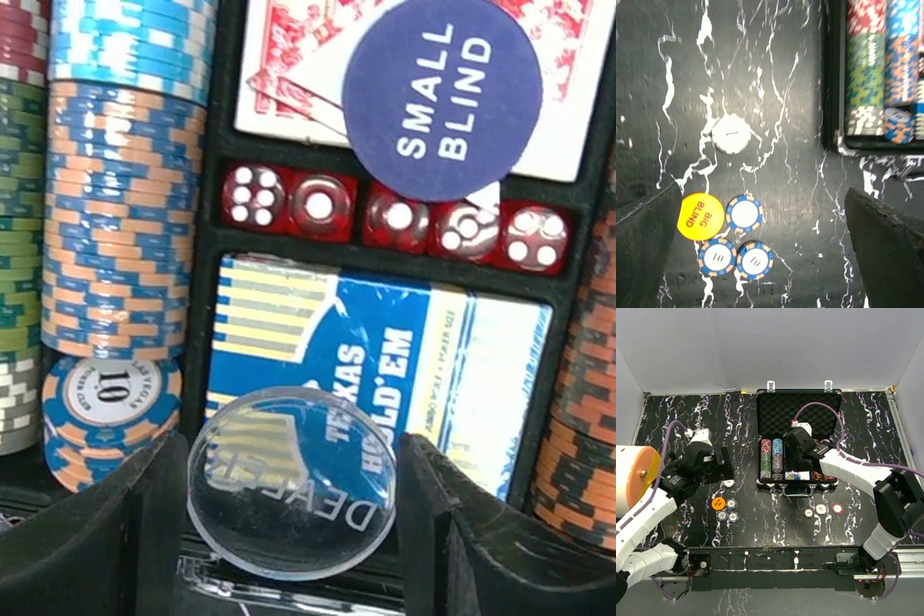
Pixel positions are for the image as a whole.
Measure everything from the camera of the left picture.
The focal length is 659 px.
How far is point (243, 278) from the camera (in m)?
0.180
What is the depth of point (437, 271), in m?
0.184
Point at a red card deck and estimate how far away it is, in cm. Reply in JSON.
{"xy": [282, 61], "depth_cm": 16.6}
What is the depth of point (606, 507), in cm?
16.8
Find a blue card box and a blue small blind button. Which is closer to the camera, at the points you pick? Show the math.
Blue card box: pixel (441, 356), depth ≈ 18.0 cm
Blue small blind button: pixel (441, 96), depth ≈ 15.5 cm
Compare the depths: 15.5 < 18.0
Closer to the camera: blue small blind button
